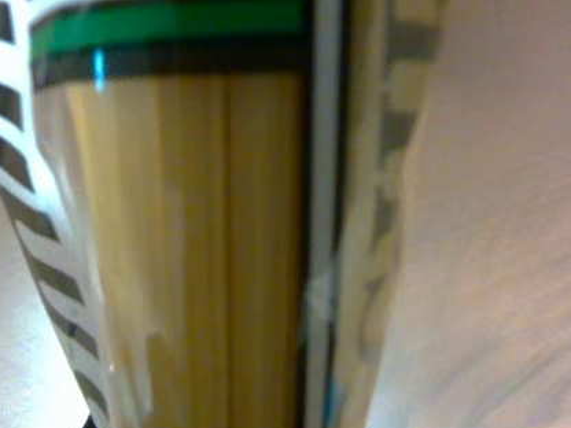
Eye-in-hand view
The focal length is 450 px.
(1) Which is at less depth: the spot at pixel (369, 399) or the spot at pixel (404, 141)?
Solution: the spot at pixel (404, 141)
(2) distance from camera to the spot at pixel (564, 77)? A rough figure will do.
Solution: 14 cm
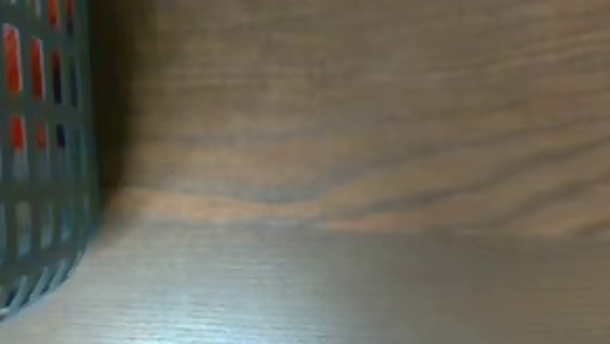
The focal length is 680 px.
(3) distance from camera to the spot at pixel (116, 223)? A rough figure will do.
Solution: 40 cm
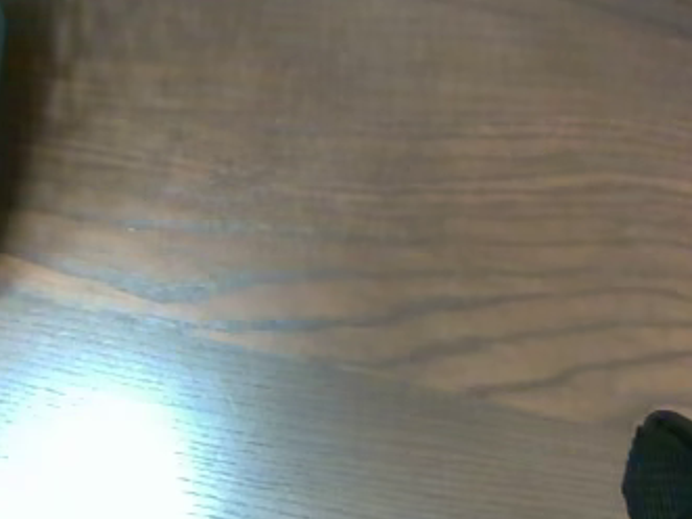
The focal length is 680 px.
(4) distance from camera to the spot at pixel (82, 126)? A rough figure will do.
Solution: 35 cm
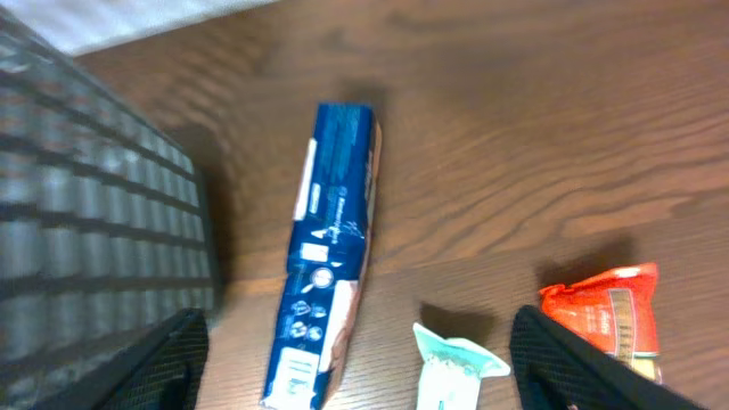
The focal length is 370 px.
(5) distance from camera to the spot at pixel (684, 187)? A rough figure will do.
Solution: 35 cm
